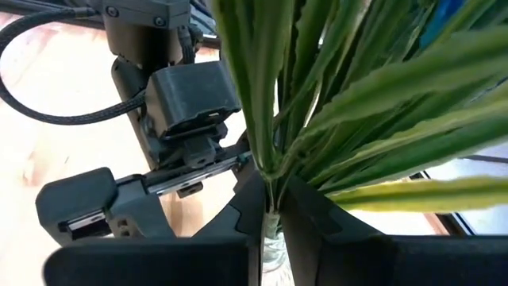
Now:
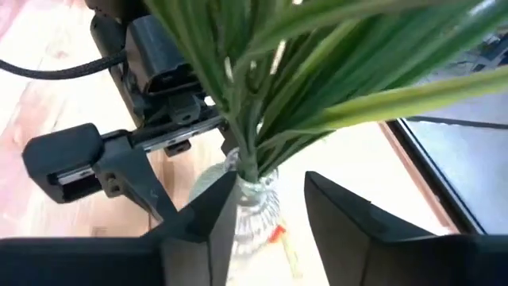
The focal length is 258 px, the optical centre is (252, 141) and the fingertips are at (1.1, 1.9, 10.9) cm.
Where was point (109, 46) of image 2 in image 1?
[128, 88]
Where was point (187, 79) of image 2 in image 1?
[204, 123]
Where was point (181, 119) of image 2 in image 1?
[196, 163]
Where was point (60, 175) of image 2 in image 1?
[71, 221]
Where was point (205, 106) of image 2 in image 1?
[219, 149]
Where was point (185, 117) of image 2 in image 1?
[200, 161]
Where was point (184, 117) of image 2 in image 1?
[199, 161]
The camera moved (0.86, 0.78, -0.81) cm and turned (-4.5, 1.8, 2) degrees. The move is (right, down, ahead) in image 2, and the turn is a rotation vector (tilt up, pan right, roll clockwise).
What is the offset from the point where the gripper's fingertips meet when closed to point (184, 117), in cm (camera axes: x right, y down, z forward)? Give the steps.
Match in image 1: (199, 161)
Lens distortion: too large to triangulate
Estimated depth: about 19.0 cm
Right of the camera = (x - centre x) * depth / focal length = (184 - 252) * 19.0 / 258 = -5.0 cm
Down from the camera = (y - centre y) * depth / focal length = (117 - 141) * 19.0 / 258 = -1.8 cm
Offset = (right, down, depth) - fingertips = (-5.0, -1.8, 19.0) - (1.1, 1.9, 10.9) = (-6.1, -3.7, 8.1) cm
Between the fingers? no
